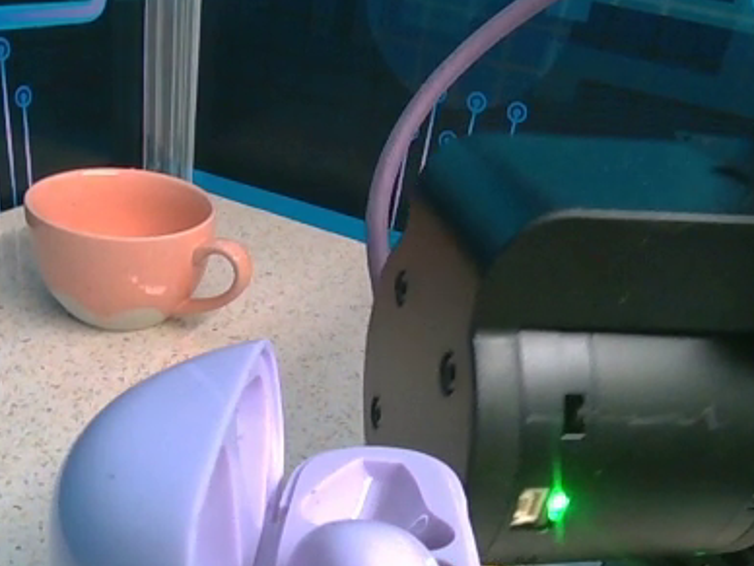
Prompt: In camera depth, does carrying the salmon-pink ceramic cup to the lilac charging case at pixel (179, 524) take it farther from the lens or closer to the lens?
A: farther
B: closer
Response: B

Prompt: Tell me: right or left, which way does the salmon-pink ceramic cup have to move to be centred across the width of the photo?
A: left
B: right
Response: B

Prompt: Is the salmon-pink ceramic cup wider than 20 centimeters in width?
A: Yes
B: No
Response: B

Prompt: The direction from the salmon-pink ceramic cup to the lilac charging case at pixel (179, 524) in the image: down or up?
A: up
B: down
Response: B

